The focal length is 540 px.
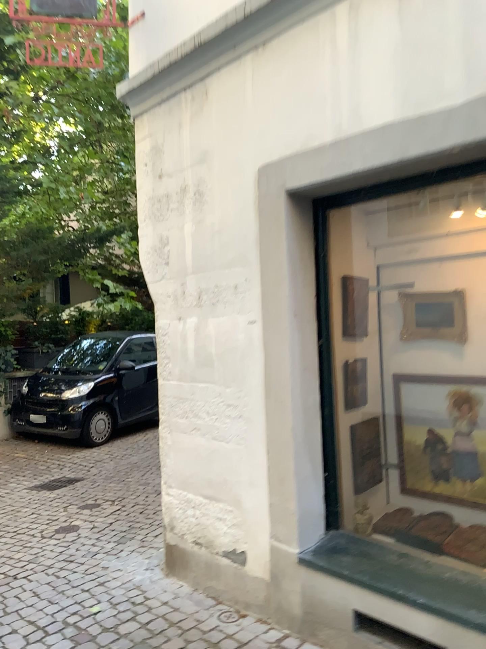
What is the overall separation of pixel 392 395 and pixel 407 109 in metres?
1.46

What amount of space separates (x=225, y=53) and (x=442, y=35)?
120 centimetres

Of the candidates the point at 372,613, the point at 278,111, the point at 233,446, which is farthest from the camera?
the point at 233,446

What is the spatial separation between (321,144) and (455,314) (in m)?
1.08

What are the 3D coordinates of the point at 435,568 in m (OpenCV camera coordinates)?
(0.77, 1.00, 2.16)

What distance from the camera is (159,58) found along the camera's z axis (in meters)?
3.00

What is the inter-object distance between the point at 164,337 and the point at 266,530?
118 centimetres

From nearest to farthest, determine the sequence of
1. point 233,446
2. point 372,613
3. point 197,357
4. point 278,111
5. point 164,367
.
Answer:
point 372,613 < point 278,111 < point 233,446 < point 197,357 < point 164,367

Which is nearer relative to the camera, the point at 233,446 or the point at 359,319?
the point at 233,446

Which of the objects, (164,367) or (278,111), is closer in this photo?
(278,111)

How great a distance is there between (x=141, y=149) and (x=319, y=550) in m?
2.44

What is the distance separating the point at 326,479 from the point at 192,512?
861mm

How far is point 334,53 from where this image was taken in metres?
2.24

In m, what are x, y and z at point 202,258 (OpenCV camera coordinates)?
(-0.21, -0.32, 2.91)

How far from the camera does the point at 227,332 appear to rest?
2.76 m

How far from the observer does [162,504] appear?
3.24m

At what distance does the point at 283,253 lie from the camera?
244 centimetres

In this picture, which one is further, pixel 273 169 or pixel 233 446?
pixel 233 446

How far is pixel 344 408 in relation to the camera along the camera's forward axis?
2697mm

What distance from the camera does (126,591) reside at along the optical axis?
118 inches

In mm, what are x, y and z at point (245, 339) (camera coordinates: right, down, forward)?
(18, 109, 2652)

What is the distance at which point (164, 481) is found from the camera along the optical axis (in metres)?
3.21

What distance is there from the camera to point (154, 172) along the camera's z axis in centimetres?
322
